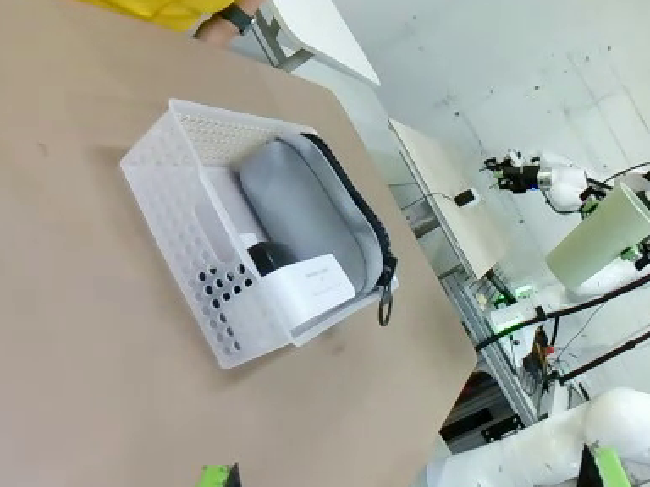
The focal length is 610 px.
### Next: the point at x=14, y=173 or the point at x=280, y=284, which is closer to the camera? Tell me briefly.
Pretty sure it's the point at x=14, y=173.

### Guess how far the point at x=498, y=31 is from the lens. [centimetres] Tell me briefly.
It's about 334.4 centimeters away.

### For the point at x=215, y=235 and the point at x=532, y=408, whose distance to the camera is larger? Tell me briefly.
The point at x=532, y=408, I'd say.

### Is it the point at x=534, y=117 or the point at x=34, y=190 that's closer to the camera? Tell me briefly.
Closer: the point at x=34, y=190

### What's the length of the vector from the point at x=34, y=190 to the point at x=14, y=173 in centimetres? Tell me briefly.
approx 1.9 centimeters

